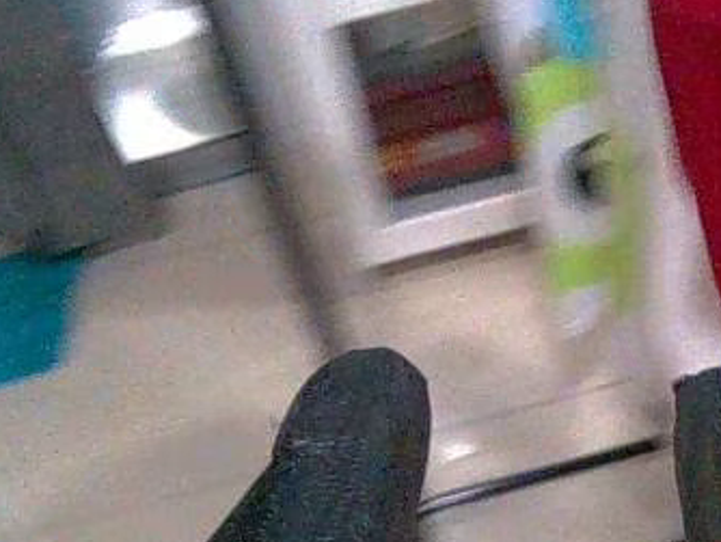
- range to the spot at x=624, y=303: 78.7 centimeters
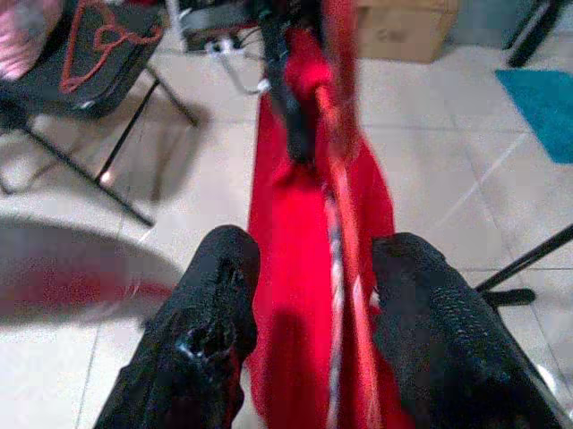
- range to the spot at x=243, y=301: 7.2 centimeters
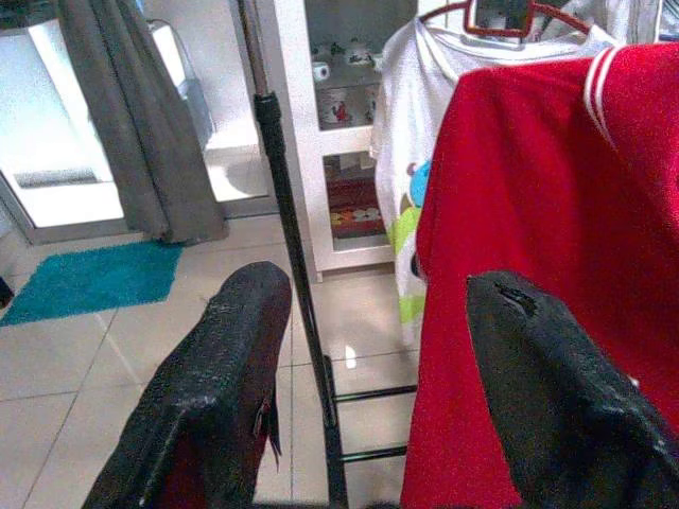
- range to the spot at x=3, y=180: 144.4 centimeters
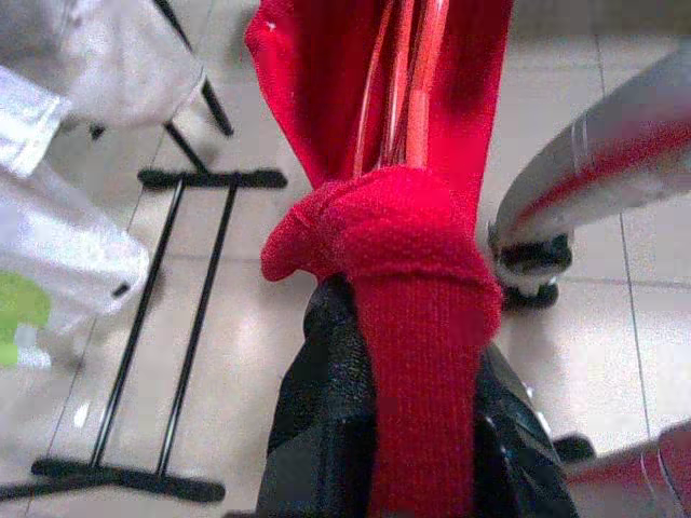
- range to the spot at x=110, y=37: 59.7 centimeters
